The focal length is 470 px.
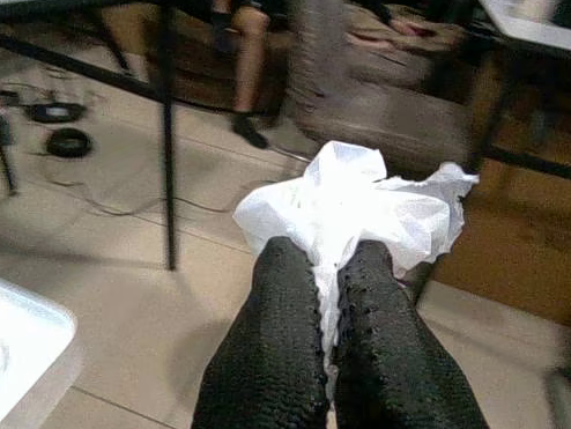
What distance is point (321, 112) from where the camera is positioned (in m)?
1.237

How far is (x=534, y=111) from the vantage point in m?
1.065

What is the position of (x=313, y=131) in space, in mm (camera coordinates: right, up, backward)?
(73, 216, -1224)

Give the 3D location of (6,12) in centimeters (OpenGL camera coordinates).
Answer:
(-37.0, 26.8, -62.0)

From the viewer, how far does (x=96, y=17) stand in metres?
0.915

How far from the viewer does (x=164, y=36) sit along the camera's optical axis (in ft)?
3.140

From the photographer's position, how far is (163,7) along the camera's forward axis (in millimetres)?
938

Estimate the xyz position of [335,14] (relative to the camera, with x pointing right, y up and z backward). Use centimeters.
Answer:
(13.9, 55.7, -130.7)

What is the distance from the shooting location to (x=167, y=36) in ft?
3.141

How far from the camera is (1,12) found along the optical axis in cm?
61.3

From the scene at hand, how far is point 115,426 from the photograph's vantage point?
0.947 meters

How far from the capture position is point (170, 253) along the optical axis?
124.7cm
